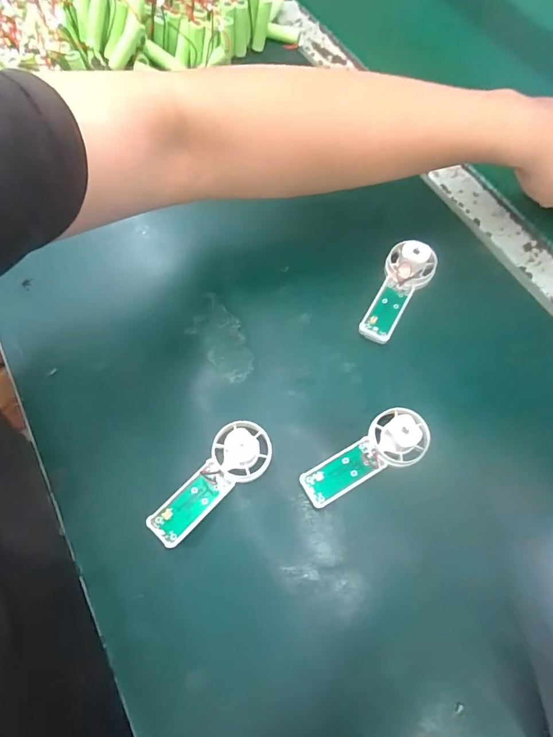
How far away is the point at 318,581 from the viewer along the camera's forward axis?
0.912ft

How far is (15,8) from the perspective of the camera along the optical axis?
444 millimetres

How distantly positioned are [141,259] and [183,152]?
134 millimetres

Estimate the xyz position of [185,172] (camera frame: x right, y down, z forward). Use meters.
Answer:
(-0.059, -0.126, 0.280)

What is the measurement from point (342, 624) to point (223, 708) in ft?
0.281

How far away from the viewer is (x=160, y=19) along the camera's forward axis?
1.414 feet

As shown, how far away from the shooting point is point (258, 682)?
26.5 centimetres

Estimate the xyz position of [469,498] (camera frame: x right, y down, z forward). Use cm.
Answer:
(13.2, 8.9, 29.8)

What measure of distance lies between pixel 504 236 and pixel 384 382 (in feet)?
0.595

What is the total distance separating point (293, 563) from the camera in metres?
0.284

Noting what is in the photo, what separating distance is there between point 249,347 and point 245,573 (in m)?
0.163

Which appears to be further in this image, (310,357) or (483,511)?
(310,357)

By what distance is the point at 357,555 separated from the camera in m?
0.286

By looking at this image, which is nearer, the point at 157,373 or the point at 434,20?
the point at 157,373

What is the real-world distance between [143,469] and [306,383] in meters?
0.133

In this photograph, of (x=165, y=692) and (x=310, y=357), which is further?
(x=310, y=357)

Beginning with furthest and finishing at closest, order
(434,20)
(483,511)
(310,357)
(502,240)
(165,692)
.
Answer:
(434,20) → (502,240) → (310,357) → (483,511) → (165,692)

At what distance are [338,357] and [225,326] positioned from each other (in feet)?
0.308

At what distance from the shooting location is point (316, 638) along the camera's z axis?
27.1cm

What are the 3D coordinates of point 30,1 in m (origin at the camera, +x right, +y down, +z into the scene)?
(-0.246, -0.368, 0.435)

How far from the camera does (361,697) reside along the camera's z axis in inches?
10.08

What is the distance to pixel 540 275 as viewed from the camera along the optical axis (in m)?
0.367

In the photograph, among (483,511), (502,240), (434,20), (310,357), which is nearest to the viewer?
(483,511)
